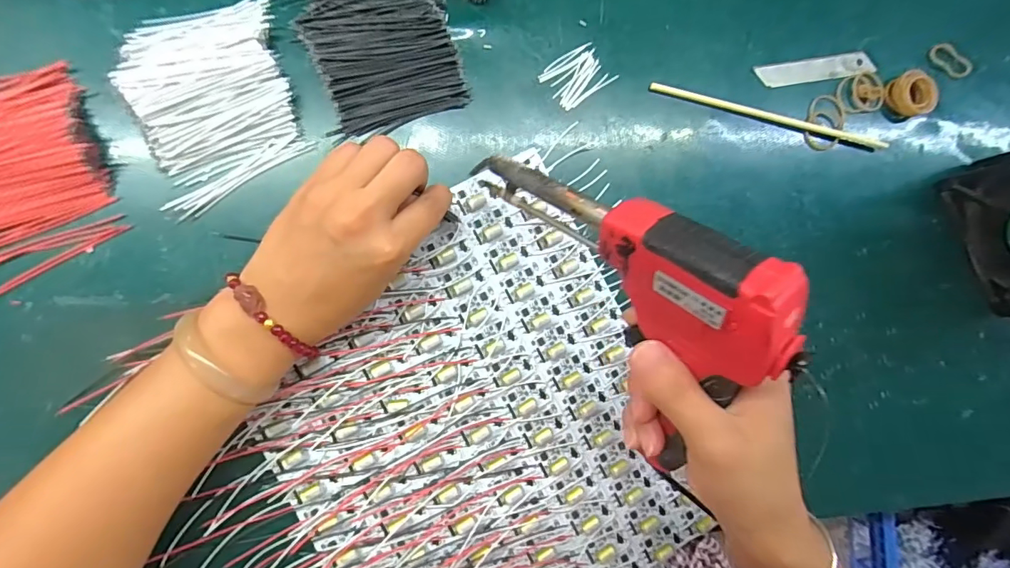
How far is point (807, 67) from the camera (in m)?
0.368
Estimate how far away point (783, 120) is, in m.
0.359
